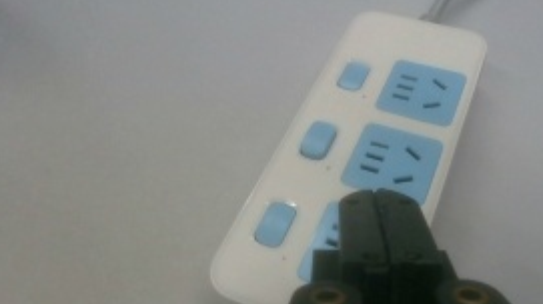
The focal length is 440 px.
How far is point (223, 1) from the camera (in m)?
0.287
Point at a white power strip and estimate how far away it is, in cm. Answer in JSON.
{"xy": [369, 141], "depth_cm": 18.4}
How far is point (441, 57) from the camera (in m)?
0.210
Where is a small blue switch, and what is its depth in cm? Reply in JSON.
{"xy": [275, 223], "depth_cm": 16.7}
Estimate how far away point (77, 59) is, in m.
0.263
